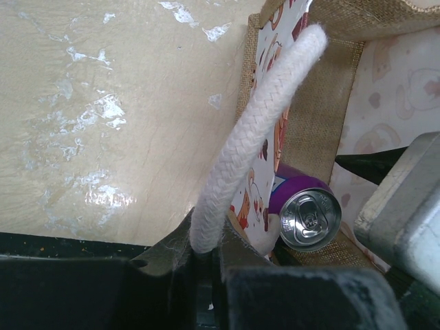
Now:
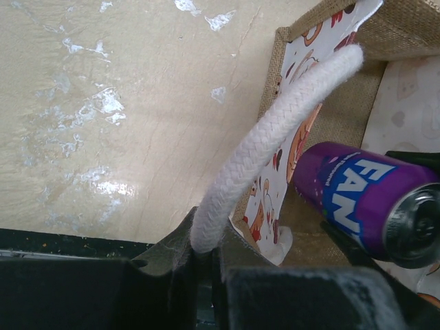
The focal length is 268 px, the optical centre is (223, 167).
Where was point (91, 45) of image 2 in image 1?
[93, 54]
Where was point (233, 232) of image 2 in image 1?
on the gripper
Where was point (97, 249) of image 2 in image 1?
[96, 252]
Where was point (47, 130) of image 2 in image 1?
[49, 134]
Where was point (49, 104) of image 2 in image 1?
[52, 110]
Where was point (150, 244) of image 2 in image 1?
[148, 246]
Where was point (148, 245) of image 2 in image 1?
[145, 247]
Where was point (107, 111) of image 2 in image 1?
[108, 116]
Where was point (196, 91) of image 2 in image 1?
[194, 98]
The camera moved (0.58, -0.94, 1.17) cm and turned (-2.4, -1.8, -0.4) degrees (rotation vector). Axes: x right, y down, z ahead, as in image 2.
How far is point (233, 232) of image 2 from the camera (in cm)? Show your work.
In image 1: it moves with the camera, so can't triangulate
Depth ~ 10.2 cm
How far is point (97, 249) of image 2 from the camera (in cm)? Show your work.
In image 1: (96, 252)
Lens distortion: small
Without the rotation = (96, 252) rotated by (2.4, 1.8, 0.4) degrees = (107, 238)
Disparity in y = 238 - 249 = -11 px
Pixels from centre = 238 - 167 = 71 px
Depth = (focal length * move down - pixels from centre * move ahead) / disparity = (268 * (-0.94) - 71 * 1.17) / (-11) = (-251.92 - 83.07) / (-11) = -334.99 / (-11) = 30.5 cm
